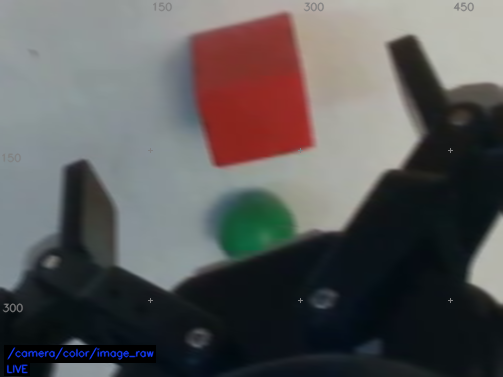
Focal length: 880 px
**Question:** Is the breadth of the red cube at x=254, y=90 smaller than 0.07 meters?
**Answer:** yep

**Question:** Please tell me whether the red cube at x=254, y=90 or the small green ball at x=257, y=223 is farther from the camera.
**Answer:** the small green ball

